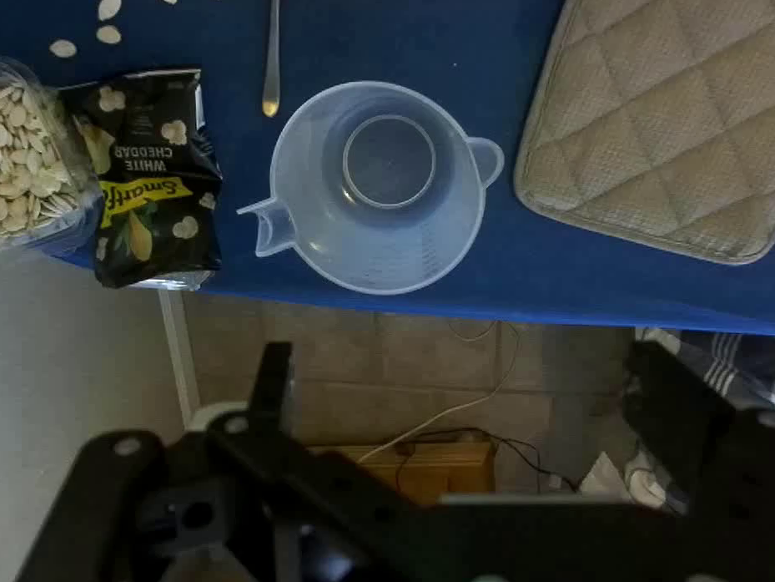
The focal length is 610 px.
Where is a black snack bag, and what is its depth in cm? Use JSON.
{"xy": [136, 111], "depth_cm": 47.3}
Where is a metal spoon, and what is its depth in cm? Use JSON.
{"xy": [269, 103], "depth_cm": 48.3}
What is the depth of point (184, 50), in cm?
47.5
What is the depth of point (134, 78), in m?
0.473
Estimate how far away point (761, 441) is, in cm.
11.0
